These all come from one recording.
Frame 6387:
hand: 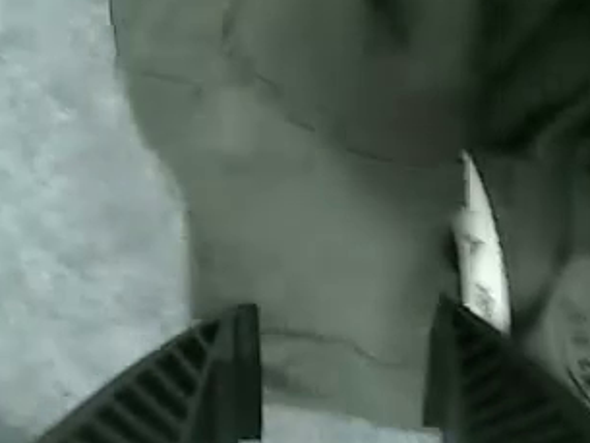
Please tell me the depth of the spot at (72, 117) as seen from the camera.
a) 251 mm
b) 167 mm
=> a) 251 mm
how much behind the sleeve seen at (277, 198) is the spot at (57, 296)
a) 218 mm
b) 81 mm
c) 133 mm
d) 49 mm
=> d) 49 mm
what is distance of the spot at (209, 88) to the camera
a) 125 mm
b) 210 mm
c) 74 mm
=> b) 210 mm
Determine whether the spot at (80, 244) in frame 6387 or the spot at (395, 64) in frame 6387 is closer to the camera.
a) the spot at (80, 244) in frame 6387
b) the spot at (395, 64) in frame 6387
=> b) the spot at (395, 64) in frame 6387
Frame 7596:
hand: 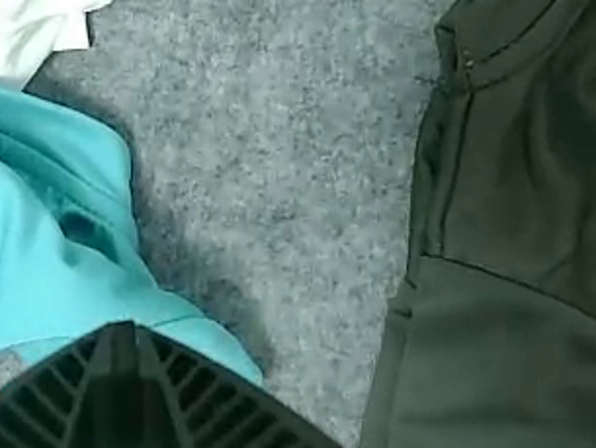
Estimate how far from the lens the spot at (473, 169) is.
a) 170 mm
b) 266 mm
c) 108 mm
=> b) 266 mm
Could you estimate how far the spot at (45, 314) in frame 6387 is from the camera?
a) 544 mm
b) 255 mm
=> b) 255 mm
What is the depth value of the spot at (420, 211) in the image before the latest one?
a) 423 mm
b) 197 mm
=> b) 197 mm
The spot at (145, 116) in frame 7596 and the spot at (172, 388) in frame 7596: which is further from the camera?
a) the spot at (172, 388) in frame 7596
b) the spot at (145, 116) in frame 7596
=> b) the spot at (145, 116) in frame 7596
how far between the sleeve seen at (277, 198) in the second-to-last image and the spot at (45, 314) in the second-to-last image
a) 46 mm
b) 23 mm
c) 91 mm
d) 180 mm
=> c) 91 mm
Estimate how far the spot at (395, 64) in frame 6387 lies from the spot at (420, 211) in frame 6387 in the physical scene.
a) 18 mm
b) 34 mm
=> b) 34 mm
